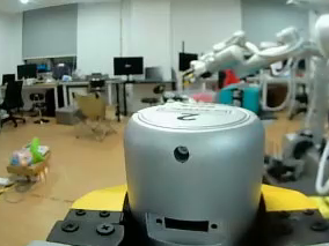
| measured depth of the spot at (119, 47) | 476.1 cm |
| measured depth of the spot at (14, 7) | 432.6 cm |
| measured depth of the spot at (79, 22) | 473.6 cm |
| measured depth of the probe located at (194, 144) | 7.0 cm |
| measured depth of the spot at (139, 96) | 471.5 cm |
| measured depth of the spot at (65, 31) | 479.9 cm |
